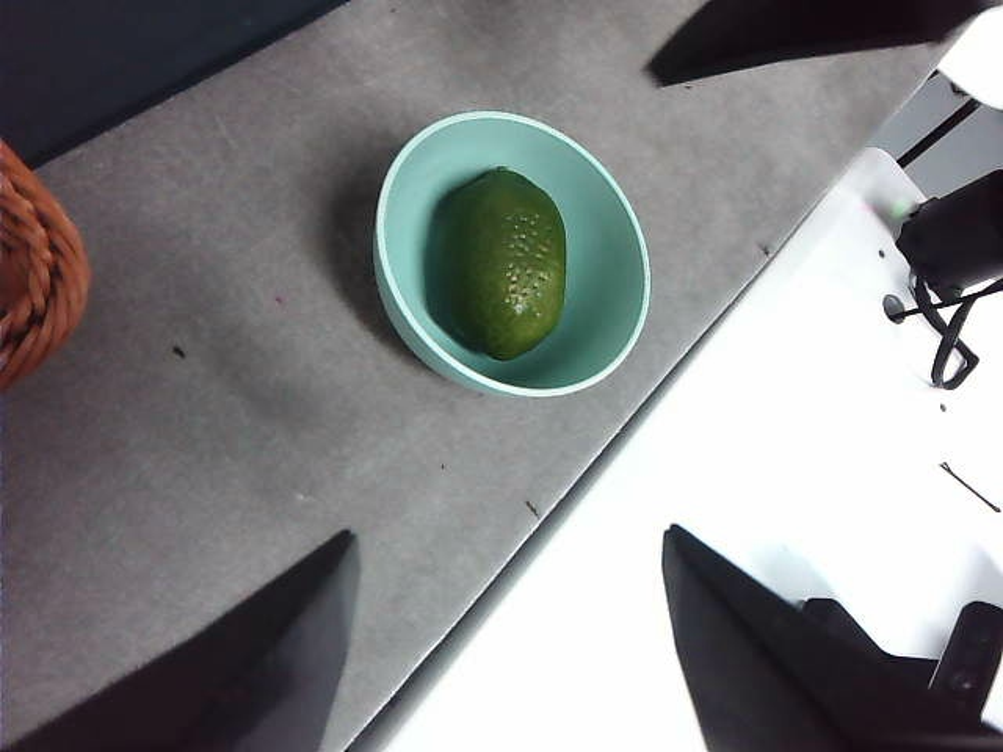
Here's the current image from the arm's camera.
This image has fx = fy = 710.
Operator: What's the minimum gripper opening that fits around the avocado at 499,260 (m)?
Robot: The avocado at 499,260: about 0.048 m.
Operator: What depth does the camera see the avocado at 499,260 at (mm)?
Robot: It's 284 mm away.
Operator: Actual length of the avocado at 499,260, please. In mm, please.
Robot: I'd say 81 mm.
